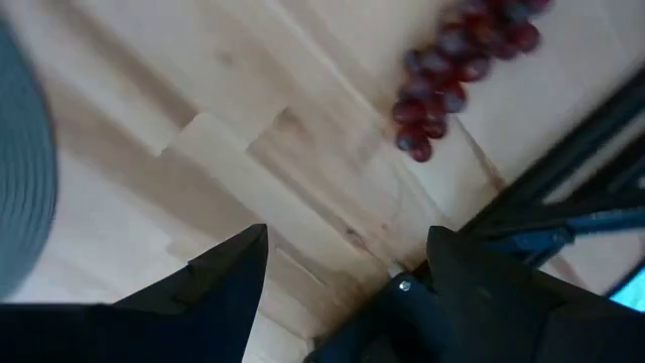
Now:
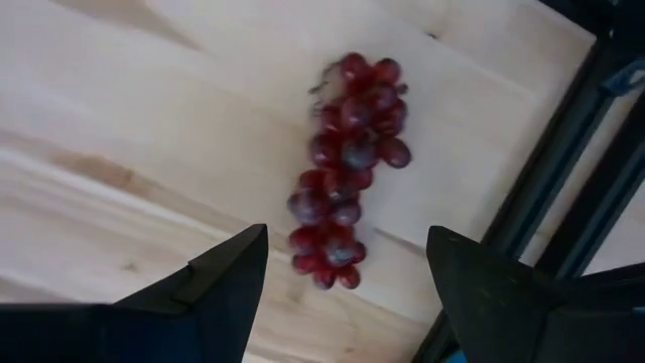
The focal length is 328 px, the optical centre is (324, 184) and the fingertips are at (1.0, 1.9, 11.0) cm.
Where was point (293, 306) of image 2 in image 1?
[359, 164]
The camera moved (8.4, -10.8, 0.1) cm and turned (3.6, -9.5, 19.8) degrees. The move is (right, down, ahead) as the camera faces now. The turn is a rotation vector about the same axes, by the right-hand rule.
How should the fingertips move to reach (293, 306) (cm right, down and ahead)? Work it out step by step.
Same point in image 1: (359, 164)
Lens distortion: small
Corrected for the turn = (359, 164) rotated by (-3.6, 9.5, -19.8) degrees = (409, 164)
Parallax in y = 164 - 306 = -142 px
Pixels from centre = 164 - 184 = -20 px
Depth = (focal length * move down - pixels from centre * move ahead) / parallax = (328 * (-10.8) - (-20) * 0.1) / (-142) = (-3542.4 - (-2)) / (-142) = -3540.4 / (-142) = 24.9 cm
Right of the camera = (x - centre x) * depth / focal length = (293 - 324) * 24.9 / 328 = -2.4 cm
Down from the camera = (y - centre y) * depth / focal length = (306 - 184) * 24.9 / 328 = 9.3 cm
Offset = (right, down, depth) - fingertips = (-2.4, 9.3, 24.9) - (1.0, 1.9, 11.0) = (-3.4, 7.4, 13.9) cm
Is that point where the fingertips would close? no
